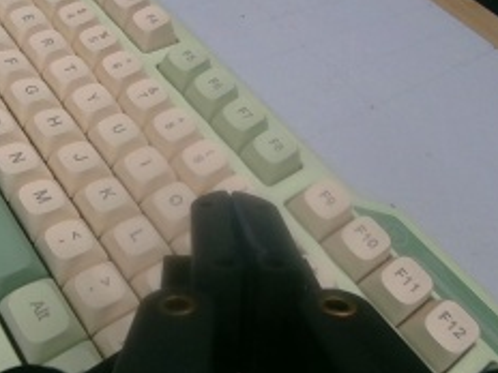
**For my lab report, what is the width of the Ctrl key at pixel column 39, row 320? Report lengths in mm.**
17 millimeters

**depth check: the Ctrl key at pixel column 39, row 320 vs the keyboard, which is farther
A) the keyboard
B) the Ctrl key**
A

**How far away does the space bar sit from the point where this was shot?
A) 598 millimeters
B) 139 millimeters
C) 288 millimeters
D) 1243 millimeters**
B

